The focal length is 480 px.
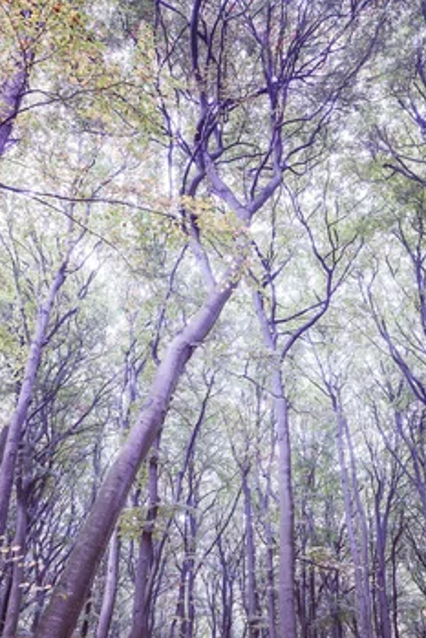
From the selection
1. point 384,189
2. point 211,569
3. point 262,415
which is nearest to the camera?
point 384,189

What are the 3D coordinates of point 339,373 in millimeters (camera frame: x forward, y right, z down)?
(14242, 3902, 1734)

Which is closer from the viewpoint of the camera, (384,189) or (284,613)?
(284,613)

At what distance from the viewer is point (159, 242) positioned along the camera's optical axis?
44.2 feet

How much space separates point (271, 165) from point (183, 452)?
34.3 feet

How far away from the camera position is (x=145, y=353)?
1317 centimetres

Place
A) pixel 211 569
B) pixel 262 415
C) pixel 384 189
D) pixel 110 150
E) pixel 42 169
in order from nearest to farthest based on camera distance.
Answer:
pixel 42 169 → pixel 110 150 → pixel 384 189 → pixel 262 415 → pixel 211 569

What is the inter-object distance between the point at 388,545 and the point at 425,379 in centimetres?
927

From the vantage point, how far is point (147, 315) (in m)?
13.7

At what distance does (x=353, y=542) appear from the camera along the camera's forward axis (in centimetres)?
1074

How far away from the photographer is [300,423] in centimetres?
1804

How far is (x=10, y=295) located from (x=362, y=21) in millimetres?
9863

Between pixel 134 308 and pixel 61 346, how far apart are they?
134 inches

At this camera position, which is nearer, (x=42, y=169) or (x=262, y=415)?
(x=42, y=169)

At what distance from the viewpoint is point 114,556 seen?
34.1 ft

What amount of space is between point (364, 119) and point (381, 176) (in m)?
1.29

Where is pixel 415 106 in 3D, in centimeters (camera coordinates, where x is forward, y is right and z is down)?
(1059, 439, -444)

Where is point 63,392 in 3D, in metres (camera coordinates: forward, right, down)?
(15.09, -4.51, 2.36)

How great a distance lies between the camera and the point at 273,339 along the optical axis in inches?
426

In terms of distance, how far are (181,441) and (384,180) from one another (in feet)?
38.9

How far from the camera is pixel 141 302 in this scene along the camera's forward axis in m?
12.7

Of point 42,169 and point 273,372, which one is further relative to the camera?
point 273,372

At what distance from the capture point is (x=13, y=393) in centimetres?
1429
